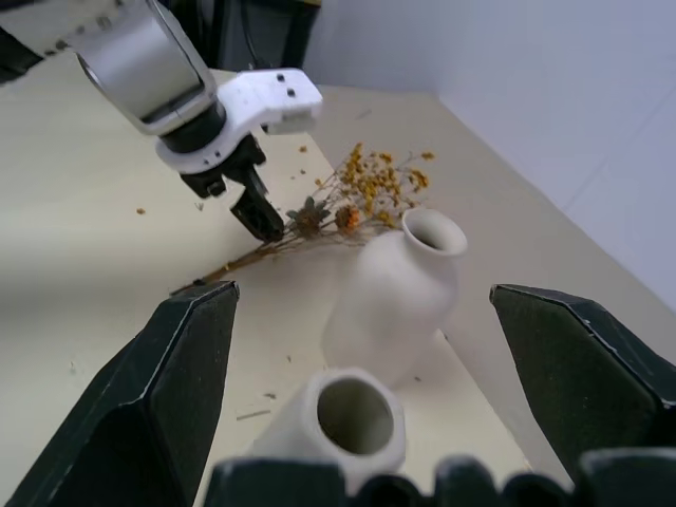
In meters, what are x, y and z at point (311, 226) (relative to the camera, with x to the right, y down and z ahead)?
(-0.024, -0.026, 0.432)

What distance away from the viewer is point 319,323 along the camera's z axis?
0.37m

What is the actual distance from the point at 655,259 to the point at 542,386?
645 mm

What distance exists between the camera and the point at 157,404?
0.197 feet

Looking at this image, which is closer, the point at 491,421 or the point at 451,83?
the point at 491,421

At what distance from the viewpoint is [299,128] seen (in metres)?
0.33

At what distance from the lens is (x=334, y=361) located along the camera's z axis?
0.34 metres

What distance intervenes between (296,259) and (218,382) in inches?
13.02

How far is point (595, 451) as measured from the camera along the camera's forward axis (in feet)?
0.23

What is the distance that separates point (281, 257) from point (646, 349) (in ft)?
1.18

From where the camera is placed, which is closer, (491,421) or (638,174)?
(491,421)

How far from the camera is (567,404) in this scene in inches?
3.00

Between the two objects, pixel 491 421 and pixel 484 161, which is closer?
pixel 491 421

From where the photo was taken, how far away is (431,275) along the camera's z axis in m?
0.28

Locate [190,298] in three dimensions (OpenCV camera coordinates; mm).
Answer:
(-28, 9, 81)

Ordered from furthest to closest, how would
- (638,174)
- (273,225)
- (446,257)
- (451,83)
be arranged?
(451,83) > (638,174) > (273,225) > (446,257)

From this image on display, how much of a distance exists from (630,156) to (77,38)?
681mm

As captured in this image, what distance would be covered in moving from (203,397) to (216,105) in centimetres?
23.8

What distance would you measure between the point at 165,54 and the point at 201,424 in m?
0.22

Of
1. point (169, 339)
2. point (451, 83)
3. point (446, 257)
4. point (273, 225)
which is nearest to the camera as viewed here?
point (169, 339)

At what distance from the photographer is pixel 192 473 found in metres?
0.07

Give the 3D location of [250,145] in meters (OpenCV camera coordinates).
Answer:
(-0.062, -0.079, 0.310)

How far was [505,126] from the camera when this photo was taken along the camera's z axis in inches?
30.54
